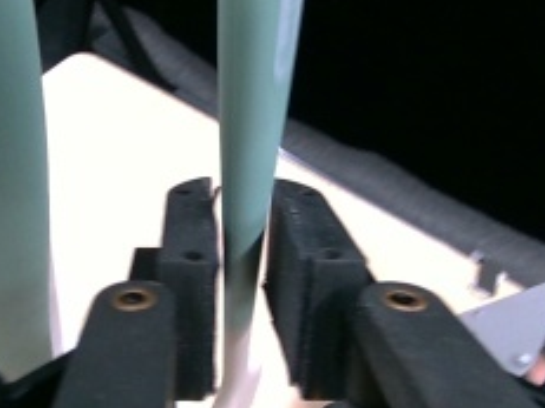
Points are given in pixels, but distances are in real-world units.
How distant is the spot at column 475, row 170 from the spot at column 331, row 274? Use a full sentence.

The spot at column 331, row 274 and the spot at column 475, row 170 sit about 139 centimetres from each other.

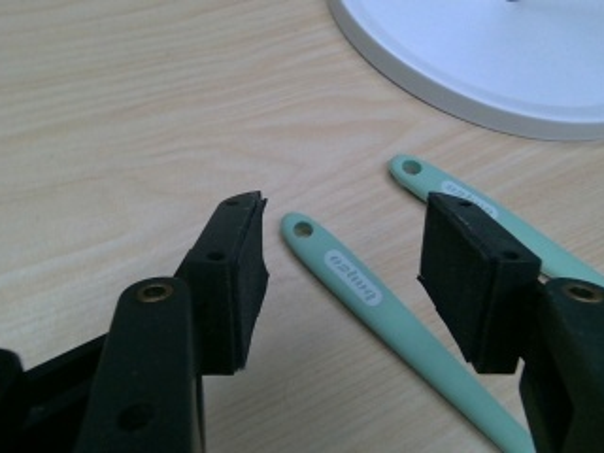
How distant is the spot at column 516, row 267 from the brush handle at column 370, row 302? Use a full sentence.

The brush handle at column 370, row 302 and the spot at column 516, row 267 sit about 7 centimetres from each other.

